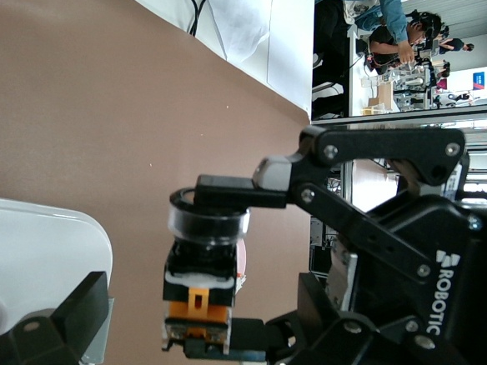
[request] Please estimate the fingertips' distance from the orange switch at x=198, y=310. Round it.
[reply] 2 centimeters, roughly.
